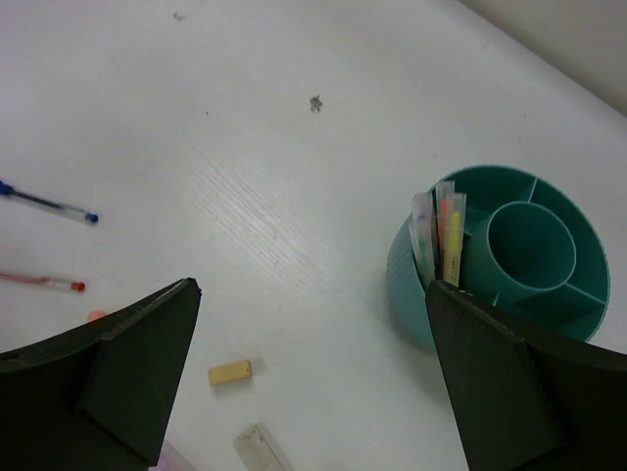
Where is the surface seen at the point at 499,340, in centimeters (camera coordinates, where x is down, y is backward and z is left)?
(2.5, -8.9, -4.4)

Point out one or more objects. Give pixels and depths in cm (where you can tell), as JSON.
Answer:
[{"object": "teal cup", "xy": [500, 260]}, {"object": "white eraser", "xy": [260, 449], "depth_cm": 29.3}, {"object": "beige eraser", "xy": [230, 373], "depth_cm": 29.7}]

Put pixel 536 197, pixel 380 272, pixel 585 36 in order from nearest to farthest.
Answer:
pixel 536 197, pixel 380 272, pixel 585 36

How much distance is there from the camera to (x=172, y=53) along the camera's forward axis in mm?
427

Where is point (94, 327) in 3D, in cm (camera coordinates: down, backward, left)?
(2.3, -9.5, 5.4)

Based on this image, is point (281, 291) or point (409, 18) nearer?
point (281, 291)

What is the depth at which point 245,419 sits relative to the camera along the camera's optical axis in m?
0.30

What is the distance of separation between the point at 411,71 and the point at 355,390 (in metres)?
0.35

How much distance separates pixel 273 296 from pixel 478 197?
0.19 meters

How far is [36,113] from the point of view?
0.39m

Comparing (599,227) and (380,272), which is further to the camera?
(599,227)

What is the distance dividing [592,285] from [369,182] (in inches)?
8.05

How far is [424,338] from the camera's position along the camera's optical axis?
0.29 meters

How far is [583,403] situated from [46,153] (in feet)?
1.46

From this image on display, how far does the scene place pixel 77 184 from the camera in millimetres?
362

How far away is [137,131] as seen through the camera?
388mm

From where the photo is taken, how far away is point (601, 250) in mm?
281

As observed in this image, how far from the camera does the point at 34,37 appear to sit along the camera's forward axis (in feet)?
1.38
